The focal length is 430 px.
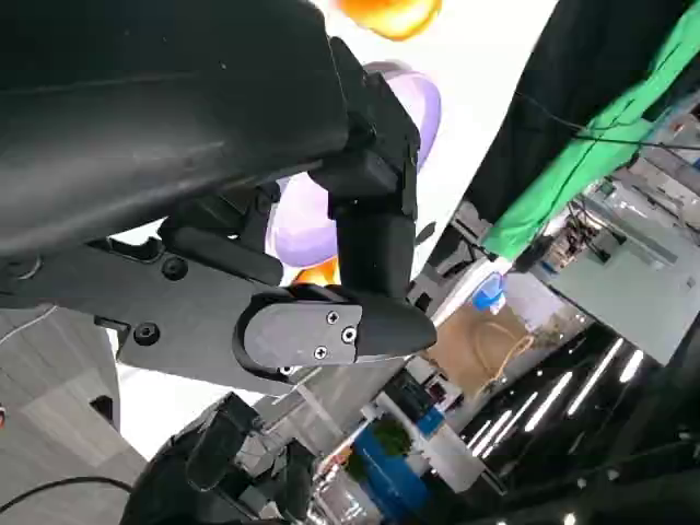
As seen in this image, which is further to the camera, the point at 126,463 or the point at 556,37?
the point at 126,463

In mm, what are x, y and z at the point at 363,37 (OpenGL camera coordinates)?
(5, 151, -284)

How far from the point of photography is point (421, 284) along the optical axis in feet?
4.463

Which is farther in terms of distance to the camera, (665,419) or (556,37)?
(665,419)

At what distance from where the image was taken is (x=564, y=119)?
2.363ft

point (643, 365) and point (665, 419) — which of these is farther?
point (643, 365)

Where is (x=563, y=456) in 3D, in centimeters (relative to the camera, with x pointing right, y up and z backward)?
(202.3, -188.0, -415.1)

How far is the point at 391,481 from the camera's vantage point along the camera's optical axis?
17.868 ft

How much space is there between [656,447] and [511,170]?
3722 mm

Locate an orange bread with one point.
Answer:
(388, 13)

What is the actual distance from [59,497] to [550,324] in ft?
18.556

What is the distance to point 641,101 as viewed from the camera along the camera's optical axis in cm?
71.9

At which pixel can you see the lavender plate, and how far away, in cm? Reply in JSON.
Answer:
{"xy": [301, 213], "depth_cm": 38.4}

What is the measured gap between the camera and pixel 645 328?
1169 mm

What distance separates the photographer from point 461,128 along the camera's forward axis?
520 mm

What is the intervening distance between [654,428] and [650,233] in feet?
10.445

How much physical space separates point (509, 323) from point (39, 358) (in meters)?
1.457

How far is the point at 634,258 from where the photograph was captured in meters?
1.310

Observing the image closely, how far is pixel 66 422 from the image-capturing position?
1554mm
